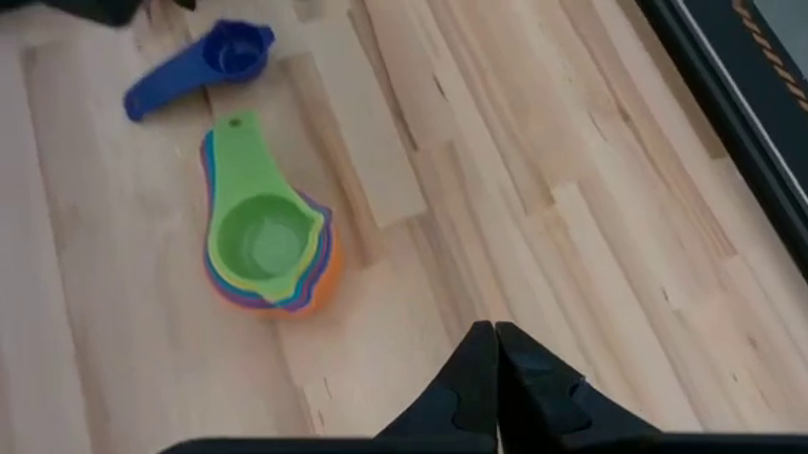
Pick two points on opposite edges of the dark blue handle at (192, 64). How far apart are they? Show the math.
Actual span ≈ 12.1 cm
Edge pixels: (129, 88), (273, 36)
Apparent span = √((273 - 129)² + (88 - 36)²) = 153 px
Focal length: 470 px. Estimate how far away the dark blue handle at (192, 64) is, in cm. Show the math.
Depth = focal length · actual span / apparent span = 470 · 12.1 / 153 = 37.2 cm
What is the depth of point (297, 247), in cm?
29.6
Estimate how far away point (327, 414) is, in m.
0.321
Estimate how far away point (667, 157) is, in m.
0.384
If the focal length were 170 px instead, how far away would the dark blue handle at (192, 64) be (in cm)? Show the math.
Depth = focal length · actual span / apparent span = 170 · 12.1 / 153 = 13.4 cm
